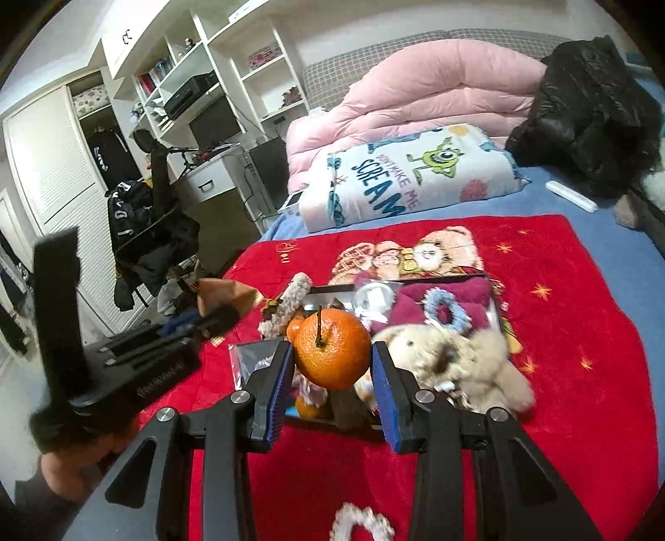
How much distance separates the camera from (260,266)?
612mm

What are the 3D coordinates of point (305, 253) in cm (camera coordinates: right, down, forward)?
(-6.0, -6.7, 58.5)

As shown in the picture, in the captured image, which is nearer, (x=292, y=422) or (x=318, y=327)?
(x=318, y=327)

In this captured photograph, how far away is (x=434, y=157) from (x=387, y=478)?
27.62 inches

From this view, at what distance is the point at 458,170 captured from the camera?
20.95 inches

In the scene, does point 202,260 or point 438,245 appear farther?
point 202,260

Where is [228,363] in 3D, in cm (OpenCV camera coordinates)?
(-17.6, 13.9, 39.8)

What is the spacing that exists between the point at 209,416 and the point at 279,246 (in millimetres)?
615

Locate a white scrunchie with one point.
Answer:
(363, 522)

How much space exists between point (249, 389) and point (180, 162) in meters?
1.975

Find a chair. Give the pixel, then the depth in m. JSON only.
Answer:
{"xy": [153, 232], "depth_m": 1.023}

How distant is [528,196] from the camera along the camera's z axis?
1.573 ft

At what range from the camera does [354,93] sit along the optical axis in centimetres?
82.7

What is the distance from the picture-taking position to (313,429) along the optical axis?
26.9 cm

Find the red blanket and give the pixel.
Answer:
[582,333]

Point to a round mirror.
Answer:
(372,297)

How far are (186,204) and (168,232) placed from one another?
37.9cm

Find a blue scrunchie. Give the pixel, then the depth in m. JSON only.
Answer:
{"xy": [447, 312], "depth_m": 0.273}

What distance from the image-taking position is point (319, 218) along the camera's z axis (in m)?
0.653

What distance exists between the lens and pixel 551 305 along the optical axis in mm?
259

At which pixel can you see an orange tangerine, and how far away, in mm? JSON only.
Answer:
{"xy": [333, 351], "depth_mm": 109}

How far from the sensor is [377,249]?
513 millimetres
